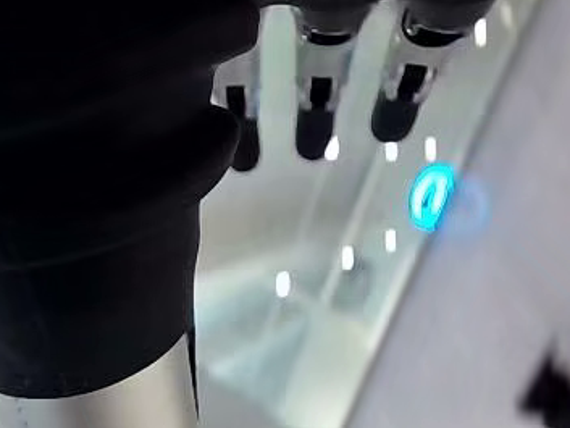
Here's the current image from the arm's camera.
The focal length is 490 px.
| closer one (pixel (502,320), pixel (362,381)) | Pixel (502,320). |
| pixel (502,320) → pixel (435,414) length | 12.7 centimeters. |
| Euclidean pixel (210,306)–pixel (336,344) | 19.5 centimeters. |
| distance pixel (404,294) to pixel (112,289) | 46.4 centimeters. |
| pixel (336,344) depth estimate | 55.5 centimeters. |
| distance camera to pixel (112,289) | 6.7 centimeters. |
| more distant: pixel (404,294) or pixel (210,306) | Pixel (210,306). |
